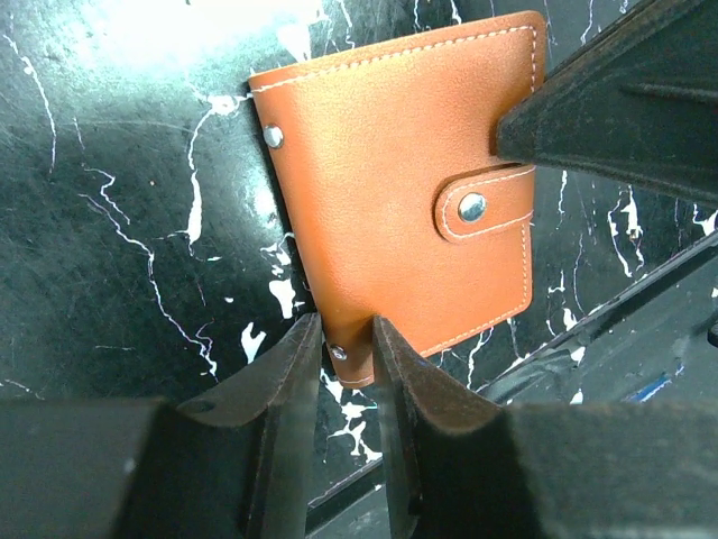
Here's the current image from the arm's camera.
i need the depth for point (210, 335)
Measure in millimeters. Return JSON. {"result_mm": 138}
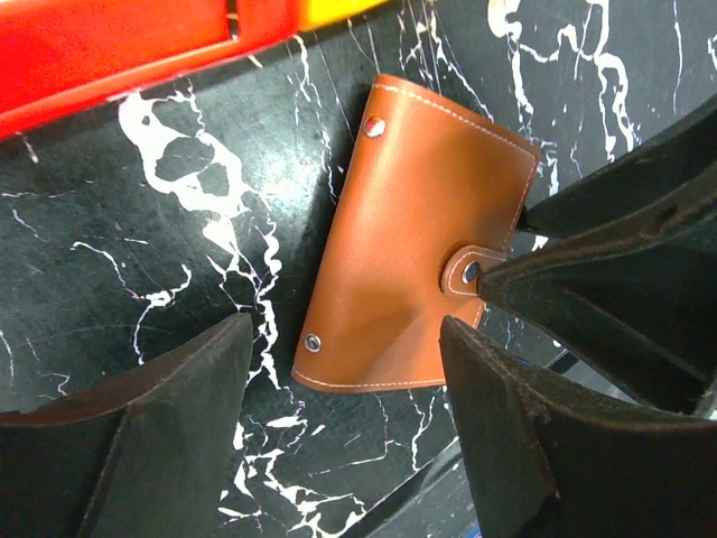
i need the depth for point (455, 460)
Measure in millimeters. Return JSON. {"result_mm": 239}
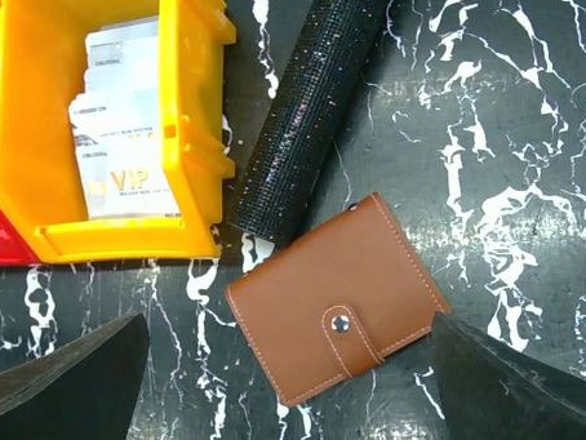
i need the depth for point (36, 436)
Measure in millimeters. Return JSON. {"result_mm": 84}
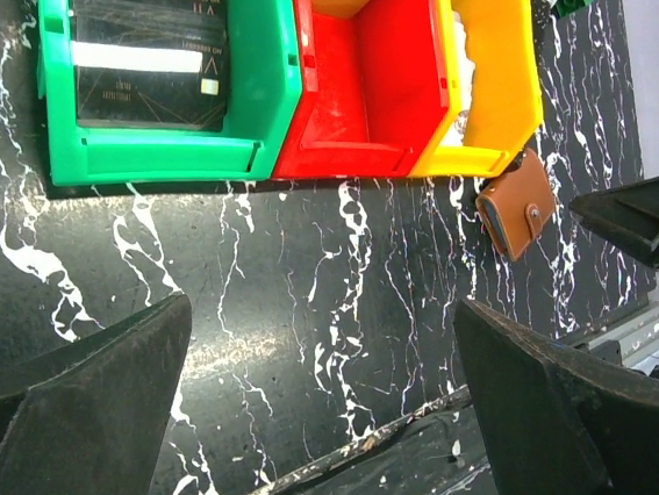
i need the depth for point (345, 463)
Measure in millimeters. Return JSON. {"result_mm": 351}
